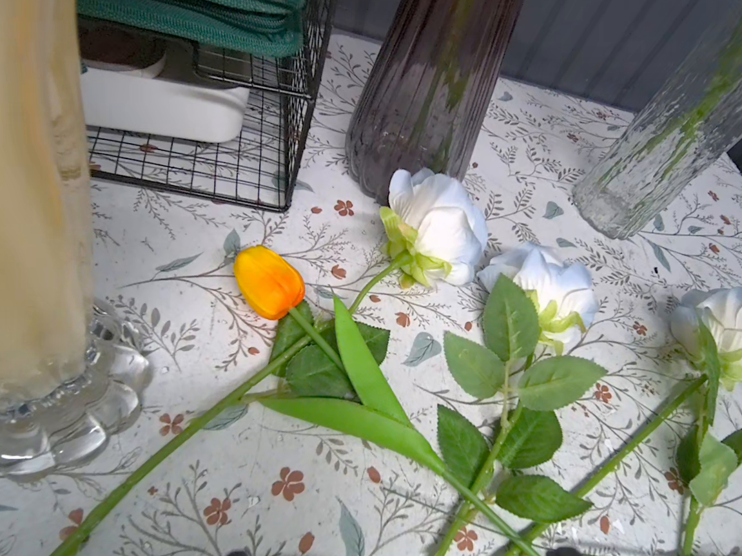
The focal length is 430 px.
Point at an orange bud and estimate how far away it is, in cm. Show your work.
Pixel: (270, 281)
Edge pixels: (239, 253), (292, 307)
Size in the image = √((292 − 239)² + (307 − 253)²) = 76 px
Physical size ≈ 4.3 cm
Distance = focal length × physical size ÷ size in the image = 430 × 4.3 ÷ 76 = 24.3 cm
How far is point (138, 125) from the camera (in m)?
0.289
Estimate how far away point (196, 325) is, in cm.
25.8
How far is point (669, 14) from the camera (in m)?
0.538
